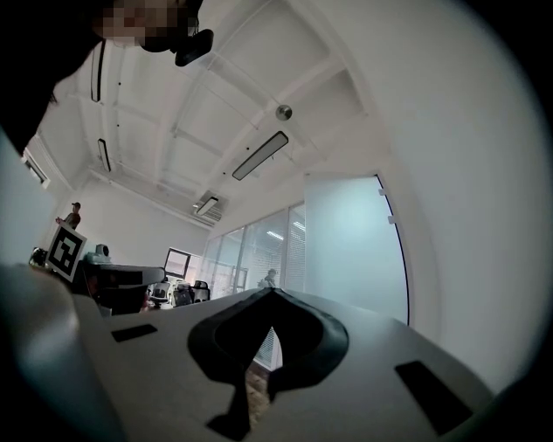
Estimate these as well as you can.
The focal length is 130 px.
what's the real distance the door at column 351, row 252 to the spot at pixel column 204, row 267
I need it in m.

4.21 m.

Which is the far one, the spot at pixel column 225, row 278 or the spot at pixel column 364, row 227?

The spot at pixel column 225, row 278.

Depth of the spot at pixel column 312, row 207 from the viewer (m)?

1.21 m.

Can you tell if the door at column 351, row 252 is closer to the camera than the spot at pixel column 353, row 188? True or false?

True.

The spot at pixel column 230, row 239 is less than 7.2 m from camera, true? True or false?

True.

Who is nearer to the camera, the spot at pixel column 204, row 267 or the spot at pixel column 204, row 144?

The spot at pixel column 204, row 144.

